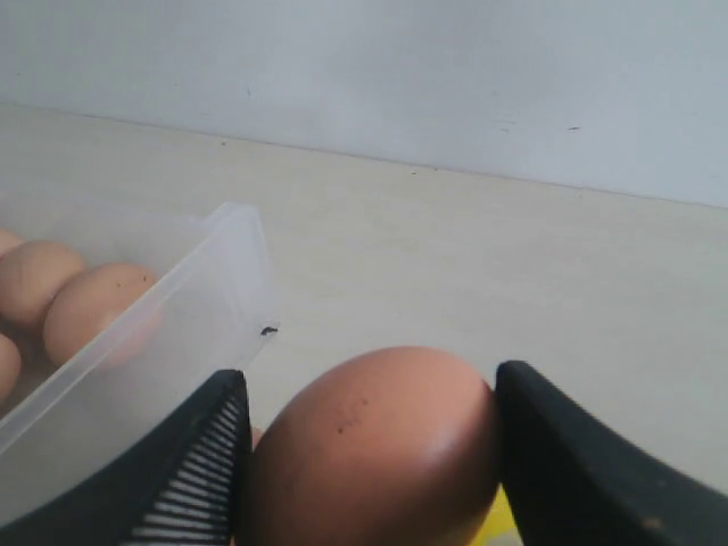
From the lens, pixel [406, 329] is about 29 centimetres away.
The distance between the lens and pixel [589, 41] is 33 centimetres.
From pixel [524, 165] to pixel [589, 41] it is 9 centimetres.
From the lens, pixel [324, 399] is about 10 centimetres away.
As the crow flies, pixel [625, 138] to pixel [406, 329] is 20 centimetres.
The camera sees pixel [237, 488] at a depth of 11 centimetres.
